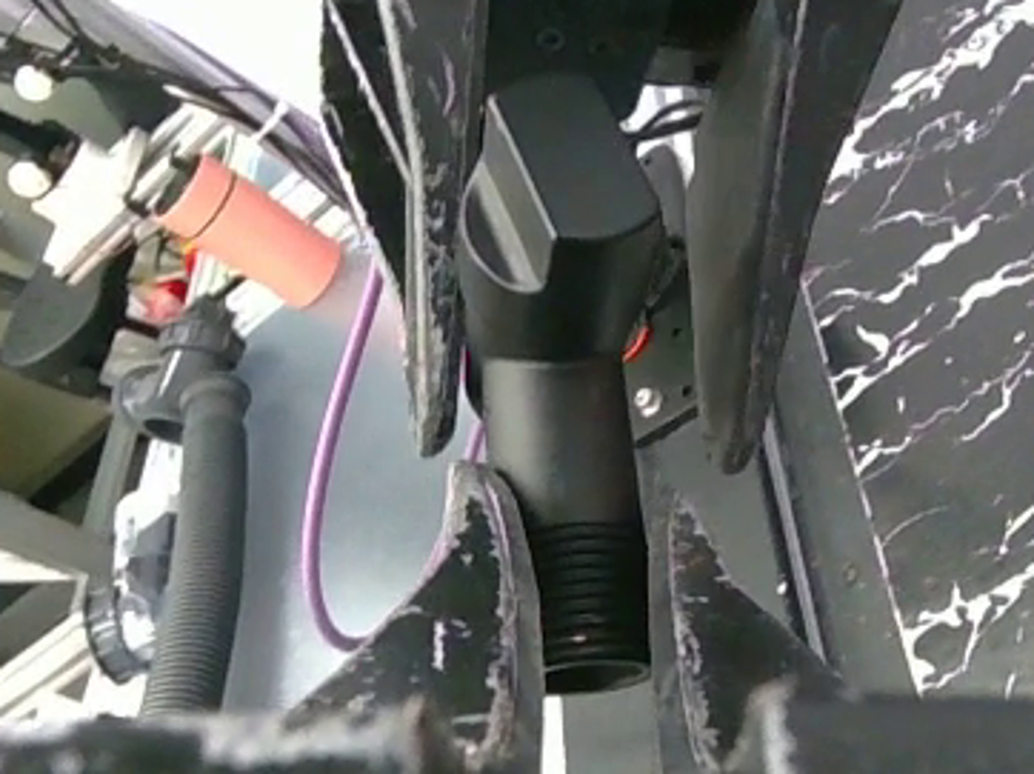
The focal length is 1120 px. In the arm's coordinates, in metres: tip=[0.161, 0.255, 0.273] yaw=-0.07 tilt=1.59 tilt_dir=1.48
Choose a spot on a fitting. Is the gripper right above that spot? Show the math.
Fitting: pixel (558, 287)
Going straight down, the gripper lands at: (612, 486)
Gap right in the picture ≈ 0.019 m (measured parallel to the ground, though from here the point appears left of the landing spot)
Gap up in the picture ≈ 0.002 m
Picture right, in the arm's axes = (cos(yaw), sin(yaw)) = (cos(-0.07), sin(-0.07)) = (0.998, -0.070)
Picture up, in the arm's axes = (-sin(yaw), cos(yaw)) = (0.070, 0.998)
Move = gap right · picture right + gap up · picture up = 0.019 · (0.998, -0.070) + 0.002 · (0.070, 0.998) = (0.019, 0.001) m
Goal = tip + move = (0.161, 0.255) + (0.019, 0.001) = (0.180, 0.256) m
Distance to move = √(0.019² + 0.001²) = 0.019 m
Lined up (within 0.02 m)? 0.019 < 0.02, so yes
